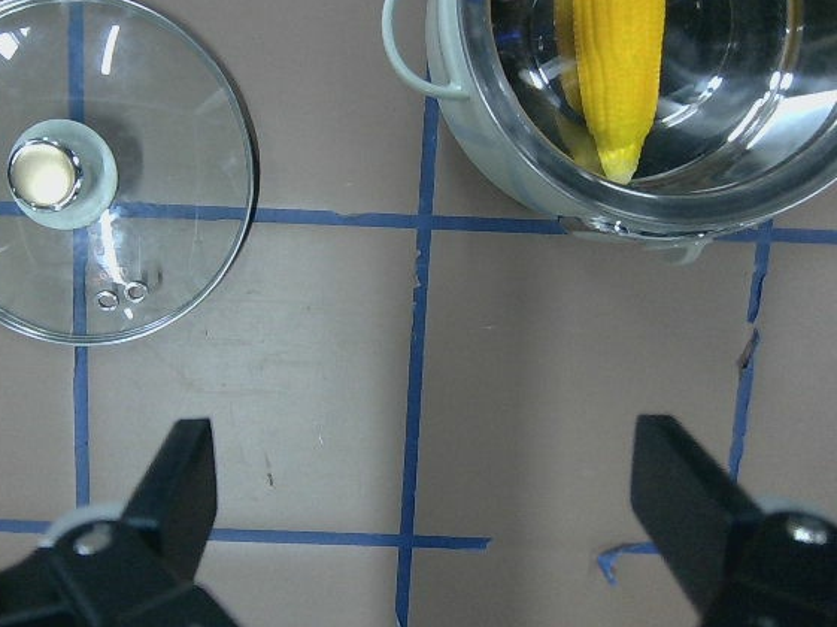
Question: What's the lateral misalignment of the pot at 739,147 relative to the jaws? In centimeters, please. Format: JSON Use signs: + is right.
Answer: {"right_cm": 19.7}

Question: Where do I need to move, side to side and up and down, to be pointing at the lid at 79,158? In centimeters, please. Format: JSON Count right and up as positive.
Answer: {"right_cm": -19.8, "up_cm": 4.8}

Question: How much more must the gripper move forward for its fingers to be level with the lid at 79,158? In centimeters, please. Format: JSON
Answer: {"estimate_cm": 28.4}

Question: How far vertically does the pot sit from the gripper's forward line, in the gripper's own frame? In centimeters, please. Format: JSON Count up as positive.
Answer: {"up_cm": 5.6}

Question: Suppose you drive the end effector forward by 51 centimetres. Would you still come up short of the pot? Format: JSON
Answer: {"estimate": false}

